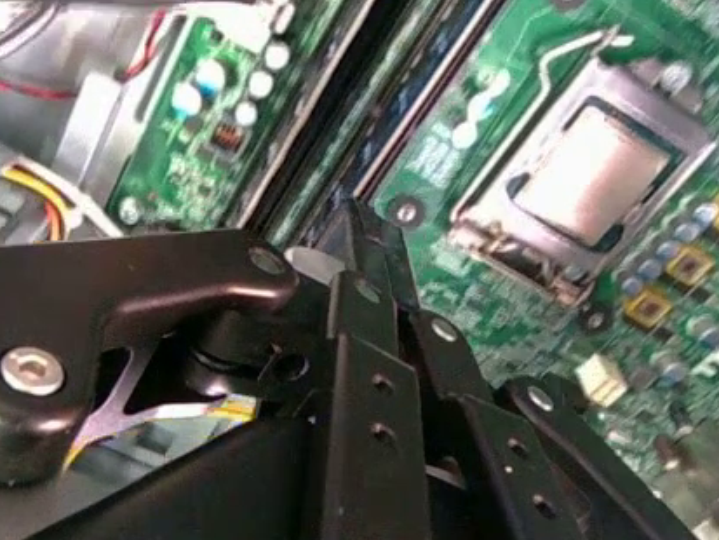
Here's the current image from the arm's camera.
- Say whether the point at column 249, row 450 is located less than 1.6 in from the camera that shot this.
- nope
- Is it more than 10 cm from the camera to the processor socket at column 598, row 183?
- yep
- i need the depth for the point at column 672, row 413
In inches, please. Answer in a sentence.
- The depth of the point at column 672, row 413 is 9.9 in.
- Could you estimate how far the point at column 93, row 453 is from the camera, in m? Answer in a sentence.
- Seen from the camera, the point at column 93, row 453 lies at a depth of 0.273 m.
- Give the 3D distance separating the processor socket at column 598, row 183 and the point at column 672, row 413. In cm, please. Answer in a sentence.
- The processor socket at column 598, row 183 and the point at column 672, row 413 sit about 9.9 cm from each other.
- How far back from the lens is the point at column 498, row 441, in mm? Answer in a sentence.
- The camera is separated from the point at column 498, row 441 by 97 mm.
